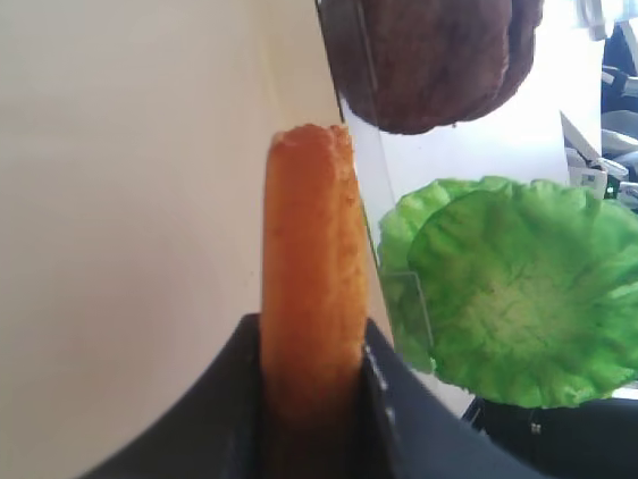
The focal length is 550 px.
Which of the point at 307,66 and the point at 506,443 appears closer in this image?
the point at 307,66

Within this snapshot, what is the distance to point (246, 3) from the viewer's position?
22.0 cm

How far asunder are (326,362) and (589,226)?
19.6 centimetres

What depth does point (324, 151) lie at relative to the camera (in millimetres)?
92

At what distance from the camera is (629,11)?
1108 millimetres

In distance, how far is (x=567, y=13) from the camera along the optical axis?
0.898 metres

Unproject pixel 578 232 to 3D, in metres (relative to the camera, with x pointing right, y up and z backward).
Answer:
(0.113, 0.003, -0.247)

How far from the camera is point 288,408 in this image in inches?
3.47

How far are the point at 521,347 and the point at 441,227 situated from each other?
7.2 centimetres

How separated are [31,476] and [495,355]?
214mm

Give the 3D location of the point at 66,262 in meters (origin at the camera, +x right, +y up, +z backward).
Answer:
(-0.074, -0.007, -0.162)

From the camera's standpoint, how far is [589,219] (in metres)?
0.242

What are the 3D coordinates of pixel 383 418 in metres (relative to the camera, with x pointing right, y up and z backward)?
(0.009, -0.025, -0.079)

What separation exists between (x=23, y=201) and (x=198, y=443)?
4.35 inches

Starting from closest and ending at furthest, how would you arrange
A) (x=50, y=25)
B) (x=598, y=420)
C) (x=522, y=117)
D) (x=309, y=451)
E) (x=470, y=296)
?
(x=309, y=451), (x=50, y=25), (x=470, y=296), (x=598, y=420), (x=522, y=117)

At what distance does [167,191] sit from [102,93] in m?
0.038

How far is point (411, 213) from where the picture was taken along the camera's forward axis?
0.280 m

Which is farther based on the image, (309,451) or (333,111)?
(333,111)

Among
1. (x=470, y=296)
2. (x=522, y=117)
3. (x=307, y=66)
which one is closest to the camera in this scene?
(x=307, y=66)

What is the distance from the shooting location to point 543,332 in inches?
10.83

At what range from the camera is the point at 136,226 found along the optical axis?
0.180m

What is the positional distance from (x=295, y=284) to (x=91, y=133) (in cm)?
11.2

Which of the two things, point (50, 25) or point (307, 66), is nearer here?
point (50, 25)
